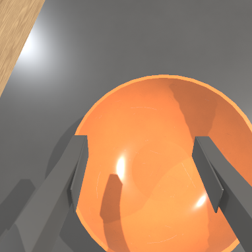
Does the point at [118, 235] appear closer to the camera than the point at [95, 133] in this picture? Answer yes or no.
Yes
depth of the point at [6, 73] relative to the point at [86, 231], how much more
(in cm)
The gap is 93.3cm.
Which is closer to where the photo was taken from, the bowl @ [158, 168] or the point at [61, 51]?
The bowl @ [158, 168] is closer.
What is the distance between the bowl @ [158, 168] and the point at [86, 231], measured point to point? (in cm)
I'd say 9.6cm.
What distance separates the point at [135, 114] from the camera? (in cm)
Looks like 23.8cm.
what depth is the point at [124, 196] at
(in cm)
22.8cm.
